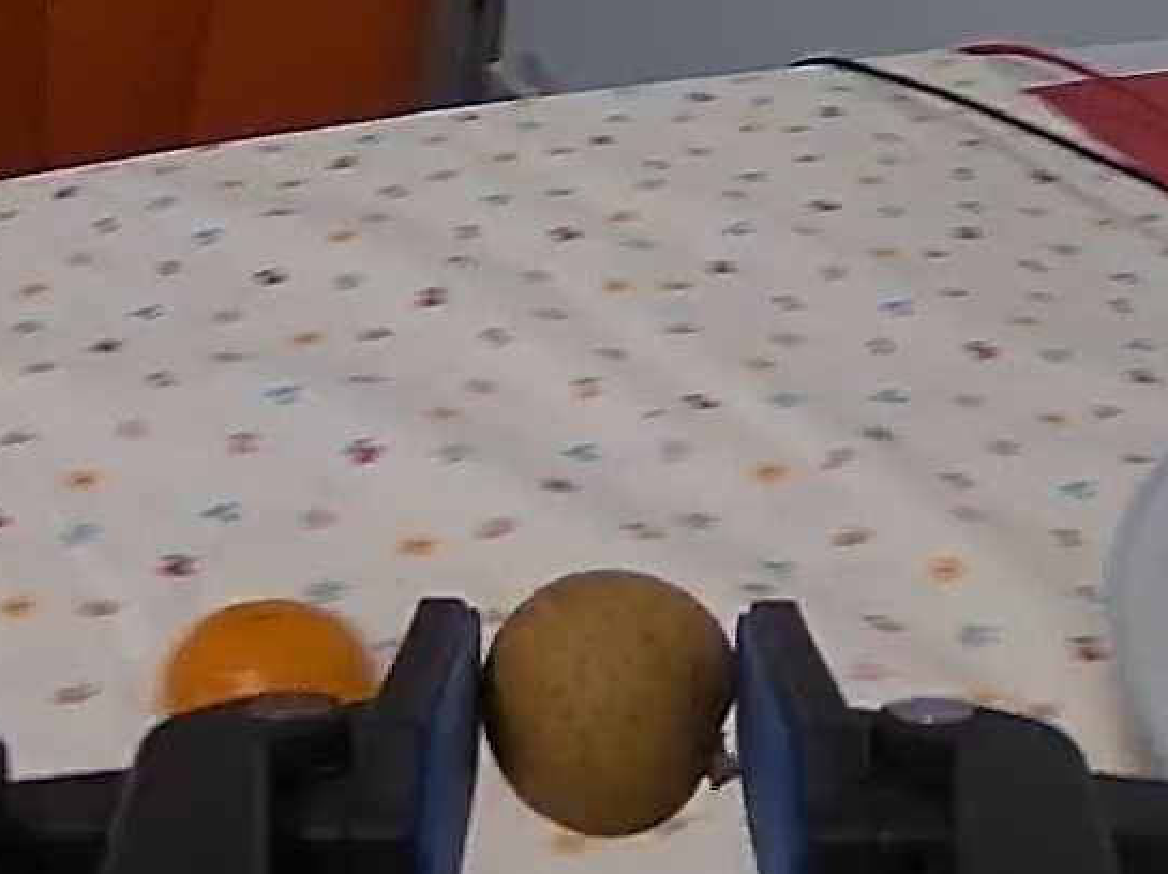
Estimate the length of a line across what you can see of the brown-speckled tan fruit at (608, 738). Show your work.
True span ≈ 2.4 cm
Endpoints: (608, 570), (608, 838)
Span in pixels = 838 − 570 = 268 px
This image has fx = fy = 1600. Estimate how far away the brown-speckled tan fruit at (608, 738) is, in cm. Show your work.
Depth = focal length × true span ÷ span in pixels = 1600 × 2.4 ÷ 268 = 14.3 cm
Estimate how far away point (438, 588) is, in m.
0.34
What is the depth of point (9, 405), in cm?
37.3
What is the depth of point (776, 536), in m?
0.37
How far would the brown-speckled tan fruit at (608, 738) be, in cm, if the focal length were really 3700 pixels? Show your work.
Depth = focal length × true span ÷ span in pixels = 3700 × 2.4 ÷ 268 = 33.1 cm
